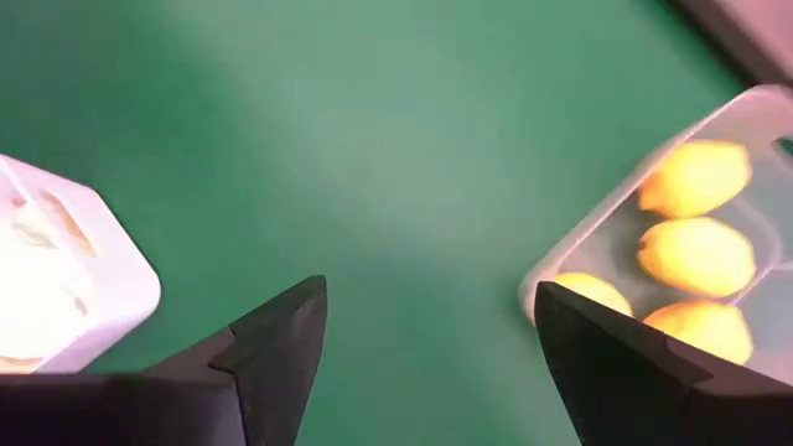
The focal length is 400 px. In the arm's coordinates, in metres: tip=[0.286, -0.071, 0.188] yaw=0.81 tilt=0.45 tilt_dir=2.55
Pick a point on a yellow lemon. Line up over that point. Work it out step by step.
Yellow lemon: at (700, 177)
Where the gripper would land: (432, 270)
Gap right in the image ≈ 0.168 m
Gap up in the image ≈ 0.061 m
Image right, in the arm's axes = (cos(yaw), sin(yaw)) = (cos(0.81), sin(0.81)) = (0.689, 0.724)
Image up, in the arm's axes = (-sin(yaw), cos(yaw)) = (-0.724, 0.689)
Move = gap right · image right + gap up · image up = 0.168 · (0.689, 0.724) + 0.061 · (-0.724, 0.689) = (0.072, 0.164) m
New position = tip + move = (0.286, -0.071) + (0.072, 0.164) = (0.358, 0.093) m
Length of the move = √(0.072² + 0.164²) = 0.179 m
Already lined up (within 0.02 m)? 0.179 ≥ 0.02, so no
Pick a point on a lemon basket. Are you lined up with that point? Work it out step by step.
Lemon basket: at (675, 254)
Where the gripper would land: (432, 270)
Gap right in the image ≈ 0.155 m
Gap up in the image ≈ 0.012 m
Image right, in the arm's axes = (cos(yaw), sin(yaw)) = (cos(0.81), sin(0.81)) = (0.689, 0.724)
Image up, in the arm's axes = (-sin(yaw), cos(yaw)) = (-0.724, 0.689)
Move = gap right · image right + gap up · image up = 0.155 · (0.689, 0.724) + 0.012 · (-0.724, 0.689) = (0.098, 0.120) m
New position = tip + move = (0.286, -0.071) + (0.098, 0.120) = (0.384, 0.049) m
Length of the move = √(0.098² + 0.120²) = 0.155 m
Lined up (within 0.02 m)? 0.155 ≥ 0.02, so no
